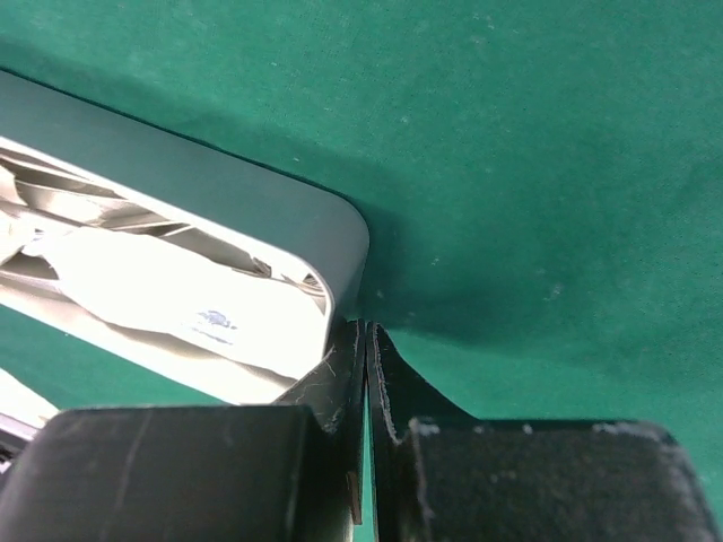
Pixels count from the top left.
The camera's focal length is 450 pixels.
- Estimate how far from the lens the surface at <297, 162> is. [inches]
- 4.8 in
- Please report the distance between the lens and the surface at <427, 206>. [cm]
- 11.6 cm
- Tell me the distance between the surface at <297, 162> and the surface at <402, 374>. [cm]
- 6.4 cm
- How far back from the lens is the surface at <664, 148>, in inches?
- 3.5 in
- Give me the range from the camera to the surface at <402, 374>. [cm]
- 9.7 cm
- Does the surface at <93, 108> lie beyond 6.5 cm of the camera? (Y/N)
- Y
